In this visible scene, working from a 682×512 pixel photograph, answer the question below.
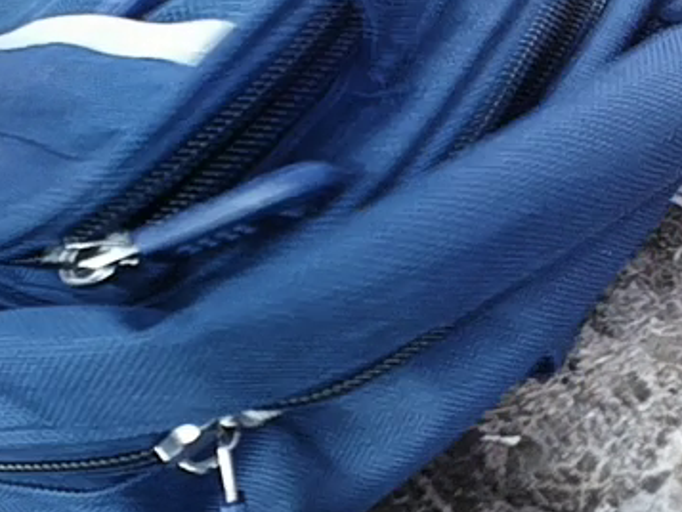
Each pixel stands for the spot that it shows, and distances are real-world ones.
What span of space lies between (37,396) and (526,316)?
8.2 cm

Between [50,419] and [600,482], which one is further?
[600,482]

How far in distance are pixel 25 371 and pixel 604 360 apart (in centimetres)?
12.5

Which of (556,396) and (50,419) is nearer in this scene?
(50,419)

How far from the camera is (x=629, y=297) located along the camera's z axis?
15.2 centimetres

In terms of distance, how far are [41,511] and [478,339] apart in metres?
0.09

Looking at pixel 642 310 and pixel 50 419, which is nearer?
pixel 50 419

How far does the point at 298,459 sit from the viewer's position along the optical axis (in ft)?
0.34

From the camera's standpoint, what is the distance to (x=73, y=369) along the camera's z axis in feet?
0.26

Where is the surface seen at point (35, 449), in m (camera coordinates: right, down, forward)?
(-0.045, 0.029, 0.087)

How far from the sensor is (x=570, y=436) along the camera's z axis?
0.463 ft

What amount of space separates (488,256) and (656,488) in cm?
7.9

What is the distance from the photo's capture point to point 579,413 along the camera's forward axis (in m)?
0.14

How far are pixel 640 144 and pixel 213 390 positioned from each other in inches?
2.94

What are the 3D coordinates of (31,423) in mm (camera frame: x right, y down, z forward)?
(-44, 24, 84)

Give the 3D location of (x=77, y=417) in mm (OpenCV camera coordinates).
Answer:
(-36, 22, 83)

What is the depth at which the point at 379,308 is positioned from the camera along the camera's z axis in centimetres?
9.1

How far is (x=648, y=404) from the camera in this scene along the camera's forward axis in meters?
0.14

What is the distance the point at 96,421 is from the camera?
0.08m

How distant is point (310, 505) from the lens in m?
0.10
